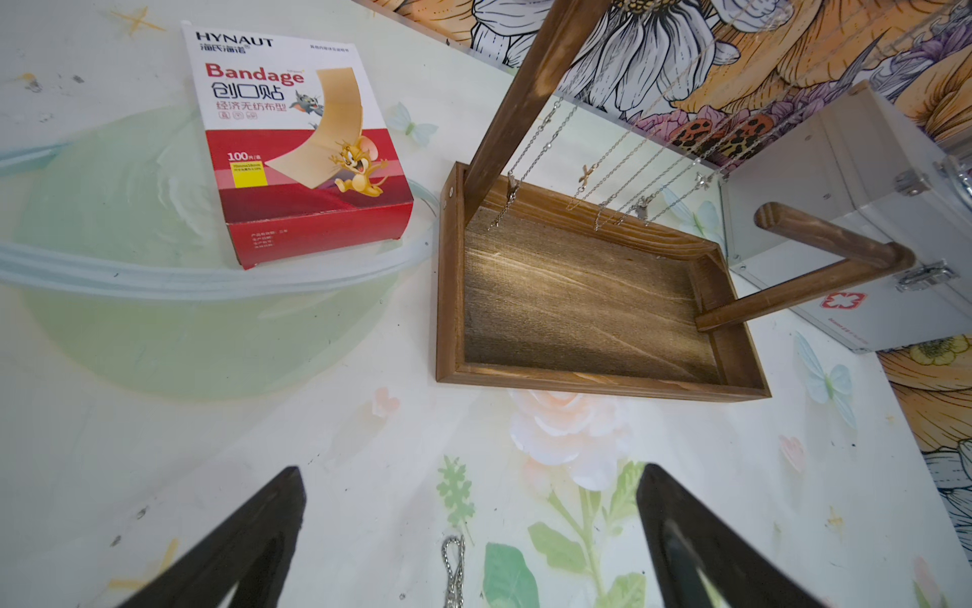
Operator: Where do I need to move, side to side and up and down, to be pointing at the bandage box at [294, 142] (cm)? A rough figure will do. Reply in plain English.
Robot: Move 11 cm left and 7 cm up to align with the bandage box at [294, 142].
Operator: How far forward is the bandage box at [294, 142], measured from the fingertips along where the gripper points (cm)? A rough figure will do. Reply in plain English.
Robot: The bandage box at [294, 142]: 16 cm.
